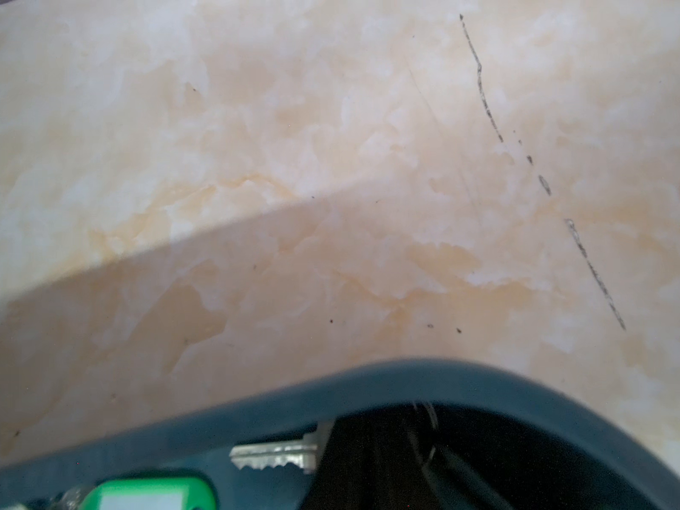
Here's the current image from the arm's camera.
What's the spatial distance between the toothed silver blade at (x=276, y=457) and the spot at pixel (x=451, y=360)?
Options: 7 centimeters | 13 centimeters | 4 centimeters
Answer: 7 centimeters
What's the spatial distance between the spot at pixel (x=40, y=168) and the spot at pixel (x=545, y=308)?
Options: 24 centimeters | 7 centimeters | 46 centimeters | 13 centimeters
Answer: 24 centimeters
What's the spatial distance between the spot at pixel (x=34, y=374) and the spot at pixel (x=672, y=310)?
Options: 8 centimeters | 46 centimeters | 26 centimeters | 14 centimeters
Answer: 26 centimeters
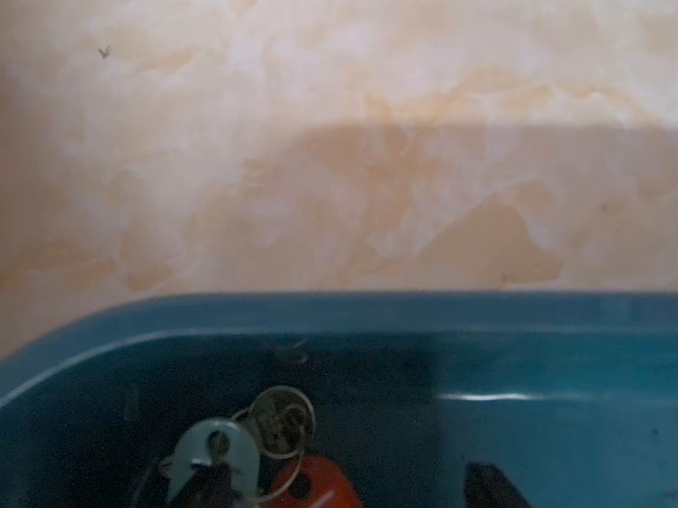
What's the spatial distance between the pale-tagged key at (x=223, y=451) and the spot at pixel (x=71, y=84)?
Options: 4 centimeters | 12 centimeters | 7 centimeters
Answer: 12 centimeters
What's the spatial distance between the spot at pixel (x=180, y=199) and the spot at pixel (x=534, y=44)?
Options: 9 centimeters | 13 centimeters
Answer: 13 centimeters
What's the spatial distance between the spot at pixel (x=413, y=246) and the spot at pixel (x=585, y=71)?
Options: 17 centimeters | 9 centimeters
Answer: 9 centimeters
